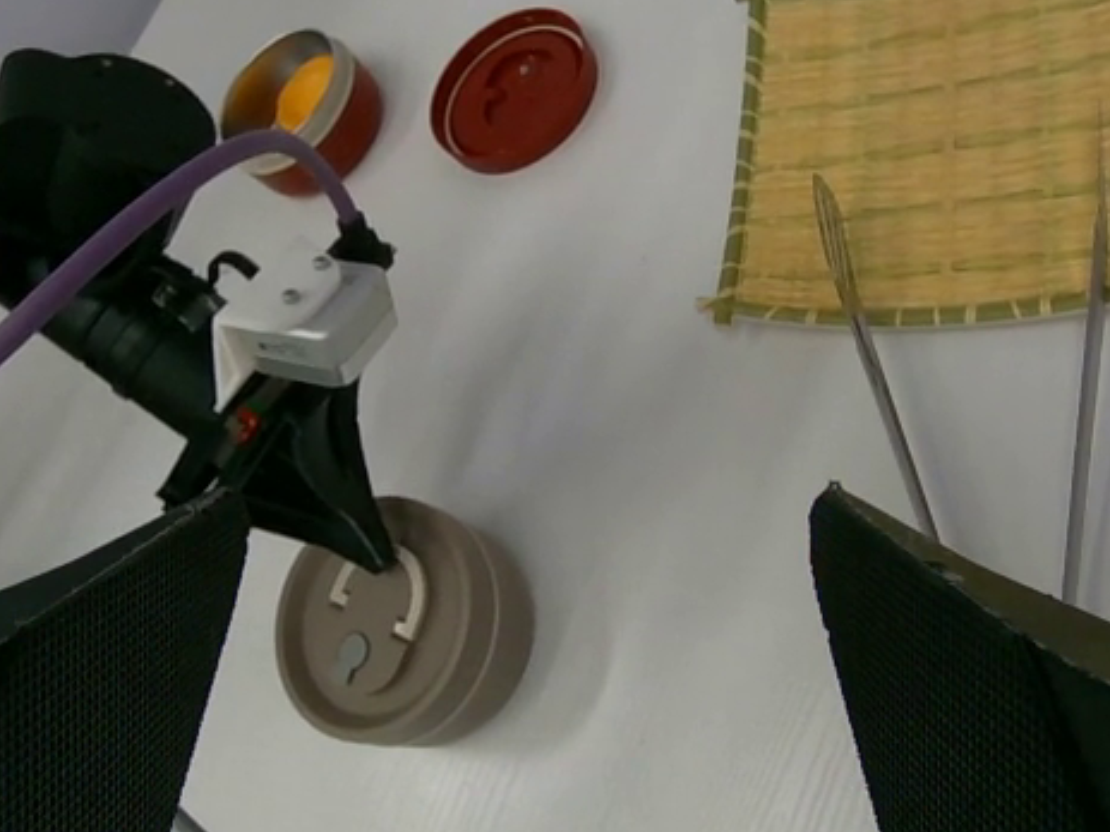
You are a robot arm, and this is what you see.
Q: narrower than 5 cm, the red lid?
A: No
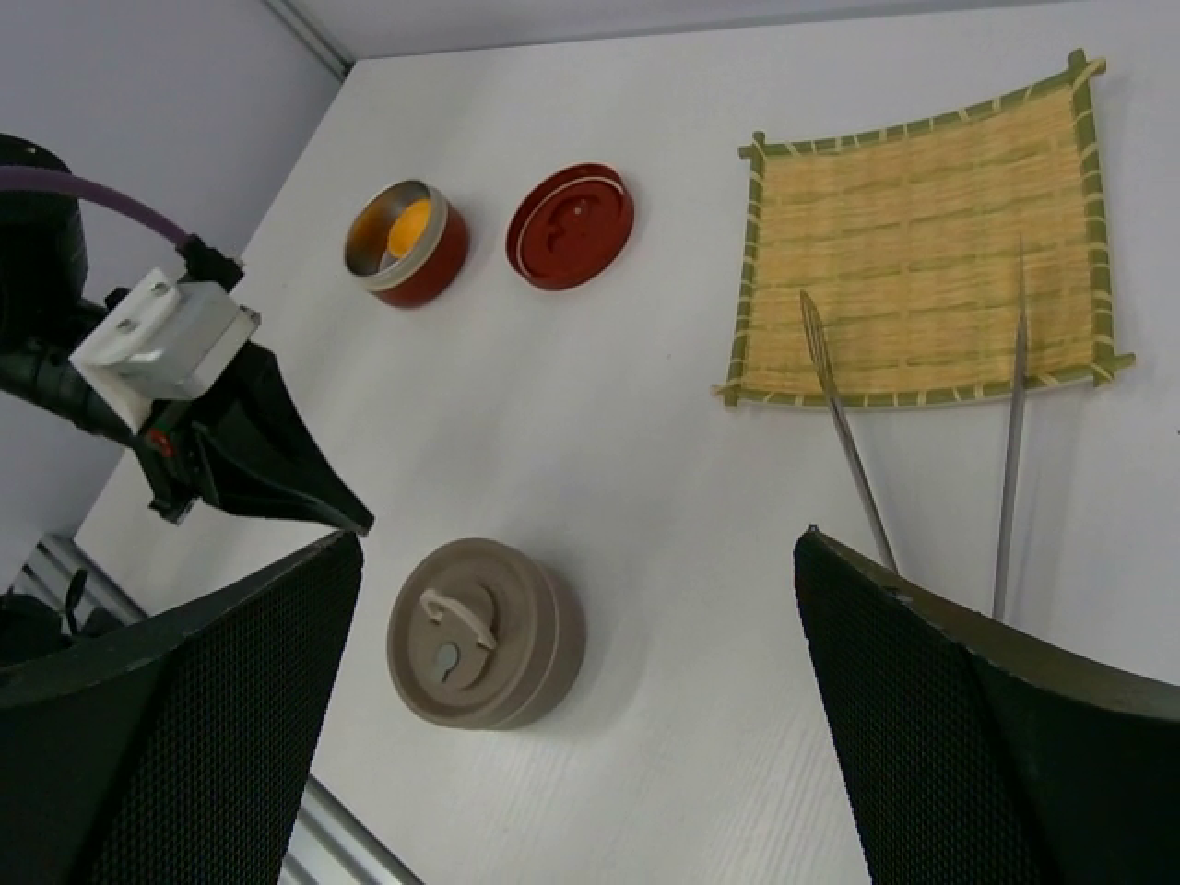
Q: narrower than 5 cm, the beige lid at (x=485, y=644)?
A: No
